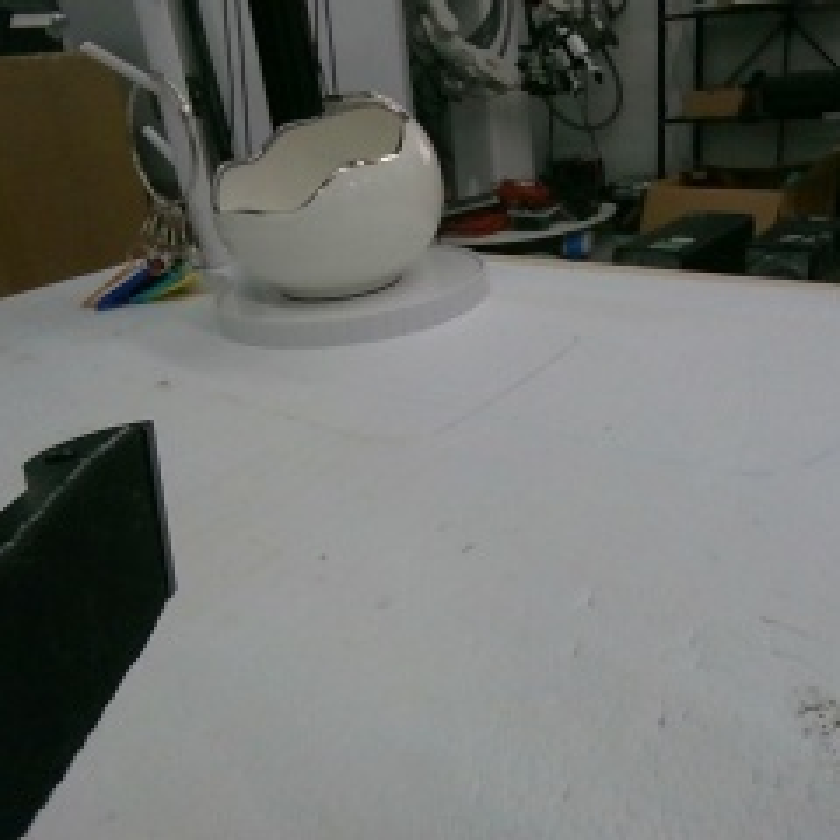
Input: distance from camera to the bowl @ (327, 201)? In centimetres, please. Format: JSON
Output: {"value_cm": 39.0}
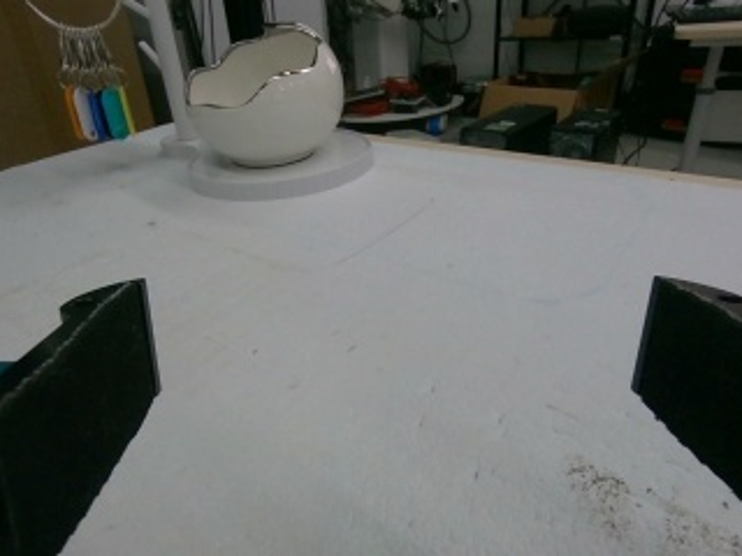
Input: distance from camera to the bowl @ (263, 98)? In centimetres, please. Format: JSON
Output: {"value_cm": 37.5}
